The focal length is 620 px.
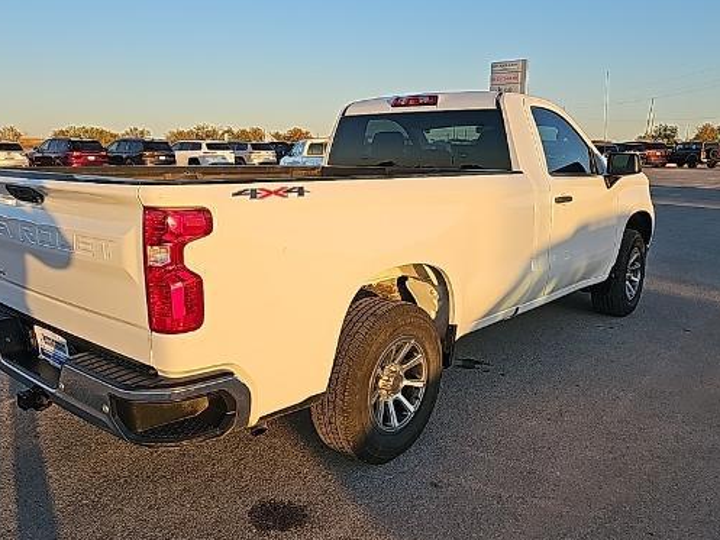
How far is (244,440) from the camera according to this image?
3.53 meters

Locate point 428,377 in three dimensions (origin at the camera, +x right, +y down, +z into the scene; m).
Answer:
(0.38, 0.60, 3.46)

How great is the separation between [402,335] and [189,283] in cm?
129

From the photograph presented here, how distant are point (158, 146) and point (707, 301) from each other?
27157 millimetres

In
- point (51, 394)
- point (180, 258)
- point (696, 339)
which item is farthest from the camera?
point (696, 339)

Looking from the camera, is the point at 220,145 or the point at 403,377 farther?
the point at 220,145

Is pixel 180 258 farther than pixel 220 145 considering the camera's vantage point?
No

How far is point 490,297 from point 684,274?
5.59m

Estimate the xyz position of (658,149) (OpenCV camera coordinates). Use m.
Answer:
(22.50, -9.07, 46.85)

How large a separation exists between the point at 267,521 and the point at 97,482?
94 cm

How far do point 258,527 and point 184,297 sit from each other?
1.17 meters

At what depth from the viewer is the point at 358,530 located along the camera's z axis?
273 centimetres

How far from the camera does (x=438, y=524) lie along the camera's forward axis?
9.09 ft

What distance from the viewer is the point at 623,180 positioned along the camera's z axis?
5728 millimetres

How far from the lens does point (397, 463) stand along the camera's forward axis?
330 centimetres

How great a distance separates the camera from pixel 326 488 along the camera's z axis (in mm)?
3060

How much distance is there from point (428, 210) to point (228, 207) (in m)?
1.28

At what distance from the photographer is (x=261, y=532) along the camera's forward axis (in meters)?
2.72

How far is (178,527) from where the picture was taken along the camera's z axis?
108 inches

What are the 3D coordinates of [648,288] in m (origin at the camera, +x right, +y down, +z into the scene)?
(3.46, 0.23, 7.45)

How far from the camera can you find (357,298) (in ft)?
11.0

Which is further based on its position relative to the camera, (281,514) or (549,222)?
(549,222)

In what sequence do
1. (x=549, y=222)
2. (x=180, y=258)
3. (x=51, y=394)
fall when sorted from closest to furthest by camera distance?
(x=180, y=258) < (x=51, y=394) < (x=549, y=222)
